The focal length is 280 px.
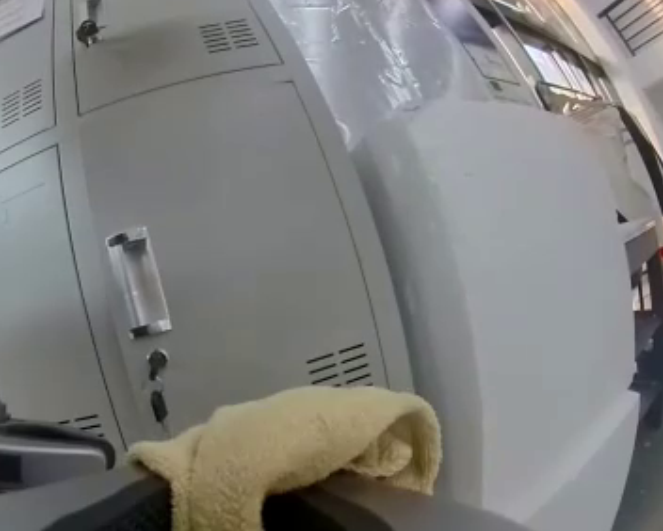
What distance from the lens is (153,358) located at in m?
0.21

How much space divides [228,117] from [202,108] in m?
0.03

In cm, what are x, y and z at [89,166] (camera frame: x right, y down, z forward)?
(-24.9, -12.5, 23.6)

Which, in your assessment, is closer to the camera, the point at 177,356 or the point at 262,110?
the point at 177,356

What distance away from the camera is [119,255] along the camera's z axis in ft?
0.72

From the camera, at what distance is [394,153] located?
32.0 centimetres

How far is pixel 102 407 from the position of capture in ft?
0.64

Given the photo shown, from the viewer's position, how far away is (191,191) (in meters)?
0.27

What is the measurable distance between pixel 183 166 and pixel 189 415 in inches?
10.05

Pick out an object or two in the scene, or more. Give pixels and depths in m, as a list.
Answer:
- soft yellow terry cloth (255, 471): 0.062 m

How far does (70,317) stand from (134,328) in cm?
8.0

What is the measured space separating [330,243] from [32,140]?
15.02 inches

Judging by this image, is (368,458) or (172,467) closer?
(172,467)

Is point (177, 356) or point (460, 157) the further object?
point (460, 157)

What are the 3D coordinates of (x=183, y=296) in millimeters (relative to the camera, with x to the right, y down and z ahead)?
(-136, 26, 239)

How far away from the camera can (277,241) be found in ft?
0.94

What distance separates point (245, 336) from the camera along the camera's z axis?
25.6 centimetres

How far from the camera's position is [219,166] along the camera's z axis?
0.28 m
